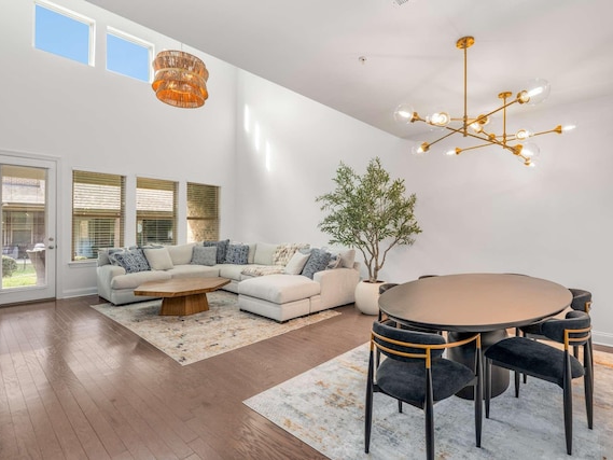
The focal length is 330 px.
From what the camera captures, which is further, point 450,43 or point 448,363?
point 450,43

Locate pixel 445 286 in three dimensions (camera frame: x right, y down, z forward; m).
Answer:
(1.19, 0.48, 2.75)

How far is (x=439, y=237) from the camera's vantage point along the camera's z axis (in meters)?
4.78

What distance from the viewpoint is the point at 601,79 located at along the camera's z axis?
307 cm

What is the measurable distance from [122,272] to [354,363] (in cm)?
403

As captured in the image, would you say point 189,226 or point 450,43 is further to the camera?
point 189,226

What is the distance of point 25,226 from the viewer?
5.40m

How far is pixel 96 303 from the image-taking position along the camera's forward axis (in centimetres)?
533

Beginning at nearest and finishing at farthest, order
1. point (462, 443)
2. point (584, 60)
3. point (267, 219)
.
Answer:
point (462, 443) < point (584, 60) < point (267, 219)

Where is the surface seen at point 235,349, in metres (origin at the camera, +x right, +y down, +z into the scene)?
(-0.72, 1.23, 3.40)

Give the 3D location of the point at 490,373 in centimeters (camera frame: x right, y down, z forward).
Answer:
(132, 102, 228)

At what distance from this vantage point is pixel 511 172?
410 cm

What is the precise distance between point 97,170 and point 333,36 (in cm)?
536

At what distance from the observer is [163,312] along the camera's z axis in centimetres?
460

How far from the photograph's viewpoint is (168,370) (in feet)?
9.65

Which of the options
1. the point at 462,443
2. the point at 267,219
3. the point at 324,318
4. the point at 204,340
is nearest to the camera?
the point at 462,443

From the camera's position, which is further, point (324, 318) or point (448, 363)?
point (324, 318)

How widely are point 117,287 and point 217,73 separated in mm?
5264

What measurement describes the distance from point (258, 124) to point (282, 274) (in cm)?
396

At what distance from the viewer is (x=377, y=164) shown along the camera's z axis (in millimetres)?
5279

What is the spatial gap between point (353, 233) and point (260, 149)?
3.75 metres

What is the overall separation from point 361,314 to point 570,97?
364 cm

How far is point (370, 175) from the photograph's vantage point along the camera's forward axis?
15.7 feet
